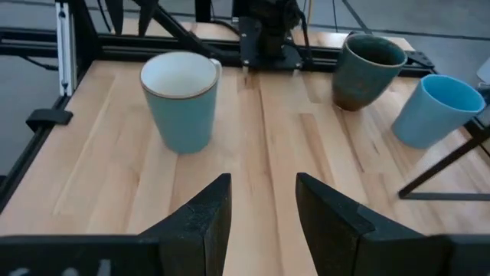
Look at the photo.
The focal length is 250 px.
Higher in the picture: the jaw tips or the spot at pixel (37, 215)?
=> The jaw tips
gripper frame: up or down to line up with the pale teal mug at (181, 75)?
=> Up
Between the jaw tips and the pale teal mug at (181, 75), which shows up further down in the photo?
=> The jaw tips
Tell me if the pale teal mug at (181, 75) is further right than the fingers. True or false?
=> False
